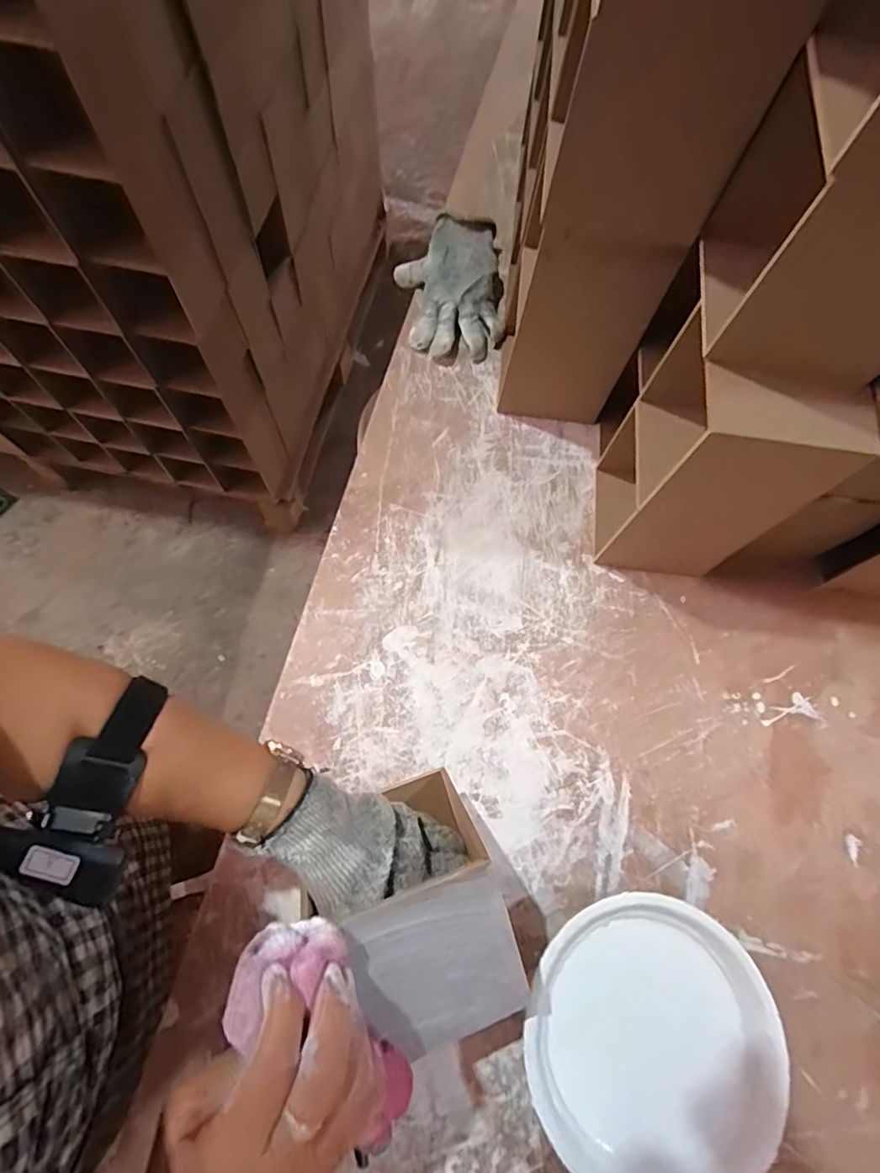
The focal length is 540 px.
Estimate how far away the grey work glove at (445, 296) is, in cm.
62.7
